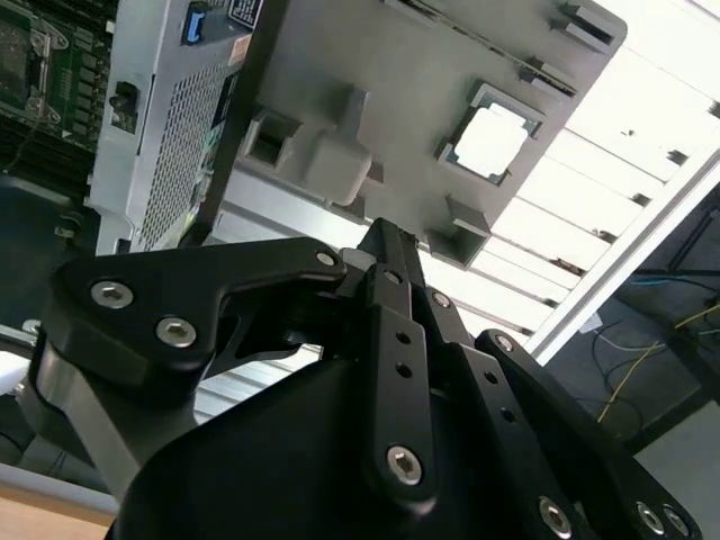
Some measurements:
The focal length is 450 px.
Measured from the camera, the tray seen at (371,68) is thirty-two centimetres away.
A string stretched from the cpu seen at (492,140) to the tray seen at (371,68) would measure ten centimetres.
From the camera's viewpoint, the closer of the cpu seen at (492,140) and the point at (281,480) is the point at (281,480).
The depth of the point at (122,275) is eight centimetres.
